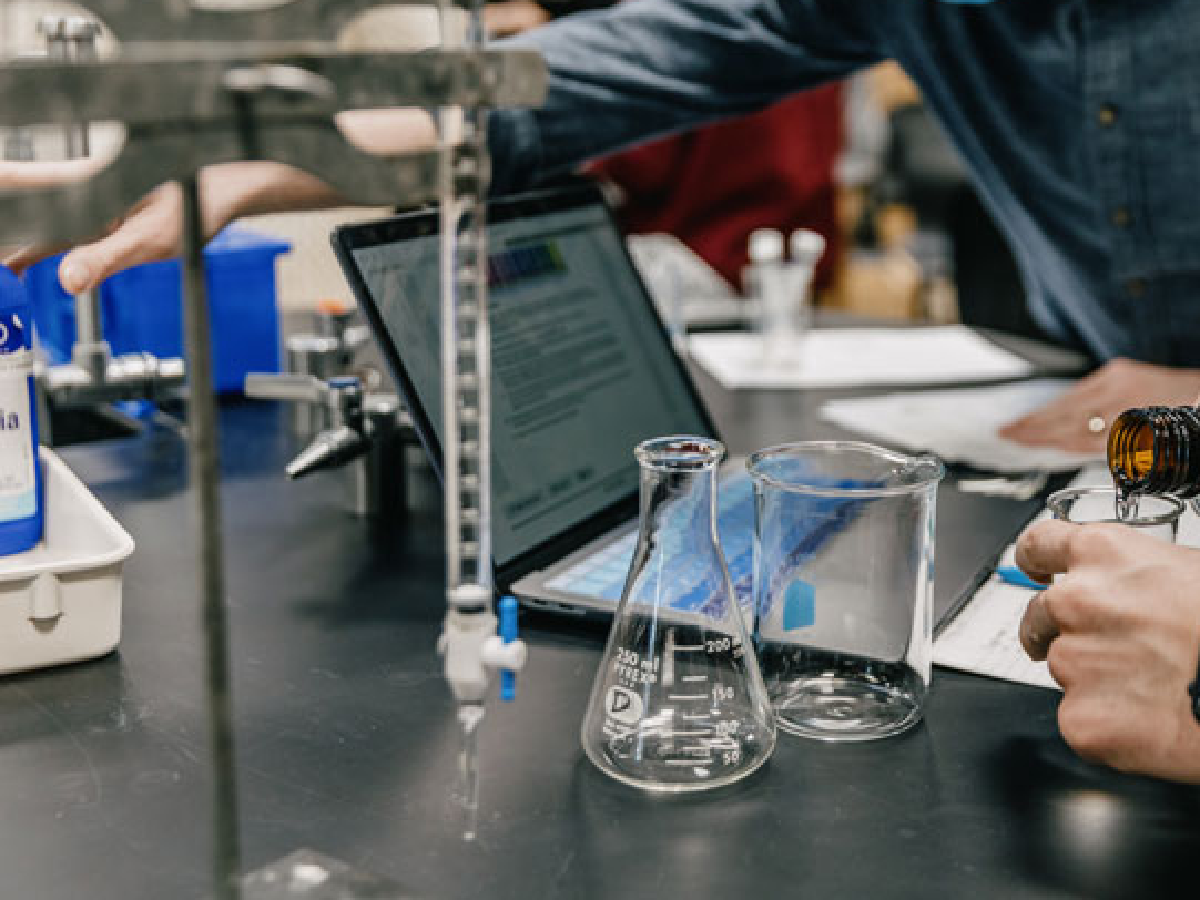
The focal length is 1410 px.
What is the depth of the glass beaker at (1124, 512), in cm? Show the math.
Edges: (1049, 496), (1179, 521)
Physical span ≈ 8.8 cm
Span in the image = √((1179 - 1049)² + (521 - 496)²) = 132 px
Distance = focal length · physical span / span in the image = 1410 · 8.8 / 132 = 94.0 cm
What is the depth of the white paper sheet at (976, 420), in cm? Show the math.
Edges: (819, 410), (1072, 386)
Physical span ≈ 28.2 cm
Span in the image = √((1072 - 819)² + (410 - 386)²) = 254 px
Distance = focal length · physical span / span in the image = 1410 · 28.2 / 254 = 156.5 cm
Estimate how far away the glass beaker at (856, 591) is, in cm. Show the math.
Edges: (843, 440), (843, 741)
Physical span ≈ 18.9 cm
Span in the image = 741 - 440 = 301 px
Distance = focal length · physical span / span in the image = 1410 · 18.9 / 301 = 88.5 cm
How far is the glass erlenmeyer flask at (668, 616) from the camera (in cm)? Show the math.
Edges: (679, 436), (677, 793)
Physical span ≈ 20.7 cm
Span in the image = √((679 - 677)² + (793 - 436)²) = 357 px
Distance = focal length · physical span / span in the image = 1410 · 20.7 / 357 = 81.8 cm
